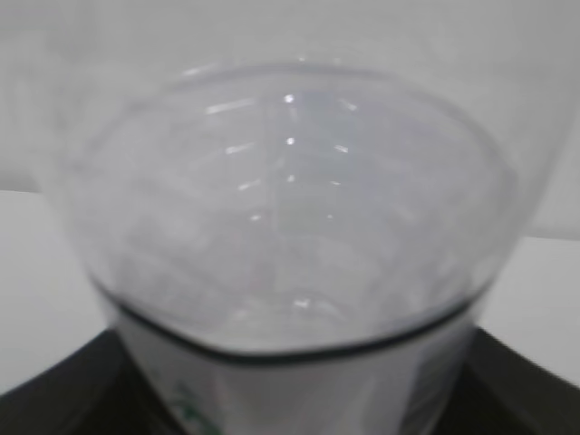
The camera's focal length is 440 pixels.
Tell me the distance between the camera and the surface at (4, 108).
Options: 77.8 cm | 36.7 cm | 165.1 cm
36.7 cm
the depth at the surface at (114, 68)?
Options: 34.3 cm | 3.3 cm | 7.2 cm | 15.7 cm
34.3 cm
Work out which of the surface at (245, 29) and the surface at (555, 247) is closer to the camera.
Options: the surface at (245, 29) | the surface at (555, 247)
the surface at (245, 29)
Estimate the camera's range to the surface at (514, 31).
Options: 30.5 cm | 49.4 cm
30.5 cm
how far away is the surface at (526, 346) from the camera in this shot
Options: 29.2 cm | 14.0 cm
29.2 cm
